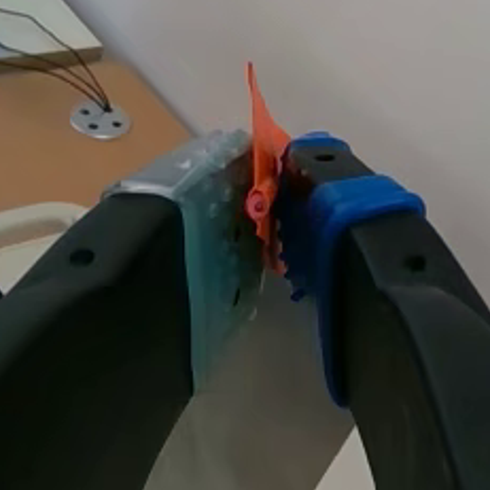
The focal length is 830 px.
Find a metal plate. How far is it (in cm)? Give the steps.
Pixel: (98, 124)
Edges: (73, 116), (129, 126)
Apparent span = sqrt((129 - 73)^2 + (126 - 116)^2) = 57 px
Actual span ≈ 6.9 cm
Distance from the camera = focal length * actual span / apparent span = 830 * 6.9 / 57 = 100.5 cm
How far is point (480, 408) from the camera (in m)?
0.067
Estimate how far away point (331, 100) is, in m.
0.876
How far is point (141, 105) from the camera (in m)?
1.081
